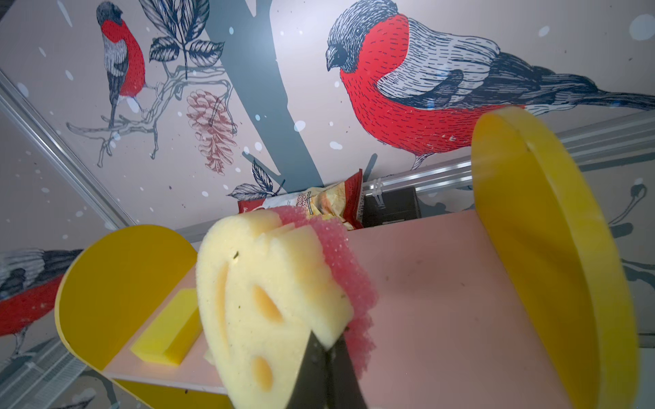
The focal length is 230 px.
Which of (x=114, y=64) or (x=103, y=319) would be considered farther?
(x=114, y=64)

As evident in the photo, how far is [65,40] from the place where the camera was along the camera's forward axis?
0.451 m

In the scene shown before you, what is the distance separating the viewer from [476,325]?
185 millimetres

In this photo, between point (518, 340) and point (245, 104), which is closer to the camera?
point (518, 340)

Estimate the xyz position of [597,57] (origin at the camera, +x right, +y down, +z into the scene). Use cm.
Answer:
(32.6, -16.7, 27.8)

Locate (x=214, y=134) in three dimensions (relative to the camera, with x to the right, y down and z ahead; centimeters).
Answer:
(-23.9, -14.0, 48.5)

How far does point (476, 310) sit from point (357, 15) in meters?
0.367

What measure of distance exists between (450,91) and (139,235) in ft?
1.747

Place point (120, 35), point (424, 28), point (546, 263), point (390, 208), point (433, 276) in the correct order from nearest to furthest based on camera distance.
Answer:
point (546, 263) → point (433, 276) → point (424, 28) → point (390, 208) → point (120, 35)

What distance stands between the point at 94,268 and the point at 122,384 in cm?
15.7

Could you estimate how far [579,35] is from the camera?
27.3 centimetres

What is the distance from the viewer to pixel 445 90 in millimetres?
340

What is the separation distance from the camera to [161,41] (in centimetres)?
41.3

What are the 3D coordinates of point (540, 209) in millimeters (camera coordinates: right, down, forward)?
(112, 2, 122)

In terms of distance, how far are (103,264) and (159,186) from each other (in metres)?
0.317

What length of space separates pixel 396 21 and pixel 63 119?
0.772m

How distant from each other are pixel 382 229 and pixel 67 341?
16.53 inches

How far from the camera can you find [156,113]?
49.0 cm

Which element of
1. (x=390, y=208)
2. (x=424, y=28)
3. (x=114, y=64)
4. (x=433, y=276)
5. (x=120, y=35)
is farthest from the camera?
(x=114, y=64)

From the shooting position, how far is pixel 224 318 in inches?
4.94

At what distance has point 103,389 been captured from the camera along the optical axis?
0.600 metres

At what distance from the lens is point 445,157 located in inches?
15.38
